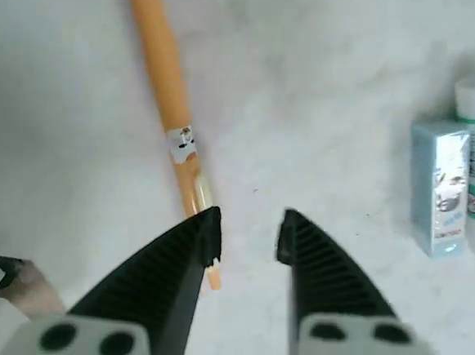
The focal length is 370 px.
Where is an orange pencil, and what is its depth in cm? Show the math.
Pixel: (163, 70)
Edge pixels: (154, 91), (183, 83)
Span in pixels = √((183 - 154)² + (91 - 83)²) = 30 px
True span ≈ 1.1 cm
Depth = focal length × true span / span in pixels = 370 × 1.1 / 30 = 13.6 cm
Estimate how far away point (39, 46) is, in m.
0.131
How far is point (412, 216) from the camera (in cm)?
17.0
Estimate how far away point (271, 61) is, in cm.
14.2
